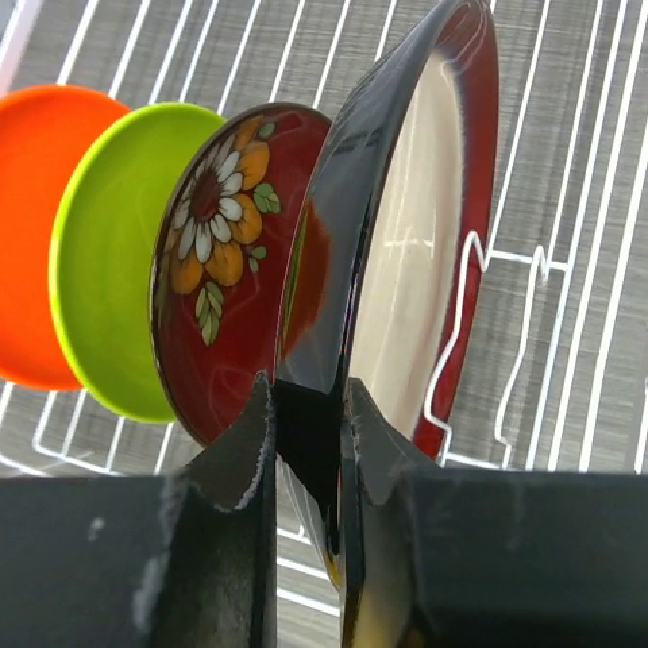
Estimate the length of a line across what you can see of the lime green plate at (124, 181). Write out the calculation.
True size ≈ 12.3 cm
Edge pixels: (100, 402), (150, 105)
Size in the image = √((150 − 100)² + (402 − 105)²) = 301 px
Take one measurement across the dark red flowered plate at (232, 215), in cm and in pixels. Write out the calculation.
True size ≈ 12.5 cm
Edge pixels: (184, 426), (262, 106)
Size in the image = √((262 − 184)² + (426 − 106)²) = 329 px
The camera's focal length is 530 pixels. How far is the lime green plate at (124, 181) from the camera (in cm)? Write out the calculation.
Distance from the camera = focal length × true size / size in the image = 530 × 12.3 / 301 = 21.7 cm
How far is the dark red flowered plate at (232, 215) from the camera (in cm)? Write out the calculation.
Distance from the camera = focal length × true size / size in the image = 530 × 12.5 / 329 = 20.1 cm
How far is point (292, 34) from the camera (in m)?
0.358
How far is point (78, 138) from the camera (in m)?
0.256
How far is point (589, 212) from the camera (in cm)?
30.2
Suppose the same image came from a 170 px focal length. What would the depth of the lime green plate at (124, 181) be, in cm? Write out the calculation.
Distance from the camera = focal length × true size / size in the image = 170 × 12.3 / 301 = 6.9 cm
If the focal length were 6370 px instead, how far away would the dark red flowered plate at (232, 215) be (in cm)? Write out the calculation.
Distance from the camera = focal length × true size / size in the image = 6370 × 12.5 / 329 = 242.0 cm
